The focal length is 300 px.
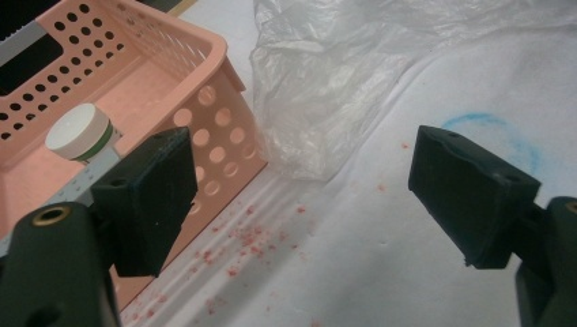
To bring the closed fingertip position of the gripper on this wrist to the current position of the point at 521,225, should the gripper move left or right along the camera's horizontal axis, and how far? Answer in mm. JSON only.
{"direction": "right", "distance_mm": 50}

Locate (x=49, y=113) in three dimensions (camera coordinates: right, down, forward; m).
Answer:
(-0.262, -0.055, 0.320)

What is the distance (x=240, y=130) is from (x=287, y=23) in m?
0.165

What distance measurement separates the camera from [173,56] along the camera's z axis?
0.218 m

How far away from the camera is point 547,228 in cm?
6.3

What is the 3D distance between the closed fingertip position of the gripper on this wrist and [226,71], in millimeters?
58

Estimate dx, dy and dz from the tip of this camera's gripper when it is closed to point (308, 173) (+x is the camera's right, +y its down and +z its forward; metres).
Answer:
(0.007, 0.011, 0.072)

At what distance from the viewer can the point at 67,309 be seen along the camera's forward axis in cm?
4.5

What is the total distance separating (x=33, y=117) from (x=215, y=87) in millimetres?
301

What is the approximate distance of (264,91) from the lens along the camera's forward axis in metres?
0.238

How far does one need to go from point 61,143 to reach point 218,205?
4.36 inches

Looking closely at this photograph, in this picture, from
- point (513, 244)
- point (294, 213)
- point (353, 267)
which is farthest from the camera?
point (294, 213)

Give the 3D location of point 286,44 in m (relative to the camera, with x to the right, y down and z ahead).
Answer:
(-0.002, -0.107, 0.264)

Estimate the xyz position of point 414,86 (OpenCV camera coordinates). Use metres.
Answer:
(0.080, -0.049, 0.188)

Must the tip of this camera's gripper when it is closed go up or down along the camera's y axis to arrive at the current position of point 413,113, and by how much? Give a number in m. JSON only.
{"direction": "up", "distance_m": 0.025}

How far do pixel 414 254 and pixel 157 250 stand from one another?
111 millimetres

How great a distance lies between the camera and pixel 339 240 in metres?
0.151

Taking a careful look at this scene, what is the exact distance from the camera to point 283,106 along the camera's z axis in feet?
0.721

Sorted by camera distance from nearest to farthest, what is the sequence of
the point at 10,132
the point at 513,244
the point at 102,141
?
1. the point at 513,244
2. the point at 102,141
3. the point at 10,132

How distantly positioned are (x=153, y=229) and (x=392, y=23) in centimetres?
22.9

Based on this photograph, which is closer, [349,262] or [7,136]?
[349,262]

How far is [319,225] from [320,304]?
39mm

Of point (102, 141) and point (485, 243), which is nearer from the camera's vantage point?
point (485, 243)

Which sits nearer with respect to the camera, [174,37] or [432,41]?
[174,37]

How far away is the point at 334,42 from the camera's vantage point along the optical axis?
241 millimetres

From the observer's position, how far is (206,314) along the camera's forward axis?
15.4 centimetres

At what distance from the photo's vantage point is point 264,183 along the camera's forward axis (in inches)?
7.37
